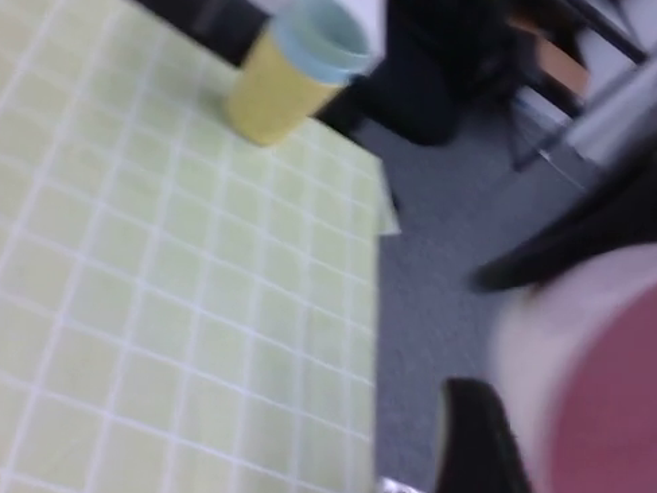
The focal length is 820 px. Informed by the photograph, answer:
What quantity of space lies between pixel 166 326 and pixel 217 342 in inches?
1.48

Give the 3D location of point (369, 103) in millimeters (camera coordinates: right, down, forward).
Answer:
(88, -309, 1753)

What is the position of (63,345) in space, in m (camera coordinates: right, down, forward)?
(-0.160, 0.060, 0.500)

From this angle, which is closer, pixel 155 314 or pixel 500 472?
pixel 500 472

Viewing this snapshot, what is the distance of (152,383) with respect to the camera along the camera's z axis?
515mm

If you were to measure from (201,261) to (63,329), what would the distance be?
0.132m

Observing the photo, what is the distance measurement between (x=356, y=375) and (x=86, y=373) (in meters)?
0.211

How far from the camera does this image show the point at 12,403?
1.500 ft

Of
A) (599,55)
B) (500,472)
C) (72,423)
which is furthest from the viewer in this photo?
(599,55)

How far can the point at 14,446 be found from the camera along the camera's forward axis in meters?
0.441

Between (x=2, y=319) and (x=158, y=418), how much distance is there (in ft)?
0.358

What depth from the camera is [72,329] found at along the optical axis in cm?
51.0

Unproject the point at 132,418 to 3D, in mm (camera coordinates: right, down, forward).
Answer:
(-117, 102, 492)

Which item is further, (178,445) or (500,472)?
(178,445)

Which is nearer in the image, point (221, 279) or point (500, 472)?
point (500, 472)

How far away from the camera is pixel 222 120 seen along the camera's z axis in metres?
0.756

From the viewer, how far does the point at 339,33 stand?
2.292ft

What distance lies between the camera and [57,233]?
21.82 inches

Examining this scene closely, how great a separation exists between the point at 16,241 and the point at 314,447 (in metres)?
0.237

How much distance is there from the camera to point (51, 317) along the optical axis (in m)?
0.508

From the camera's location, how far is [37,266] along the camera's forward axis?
20.78 inches

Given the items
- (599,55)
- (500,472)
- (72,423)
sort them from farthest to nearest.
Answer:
(599,55) → (72,423) → (500,472)
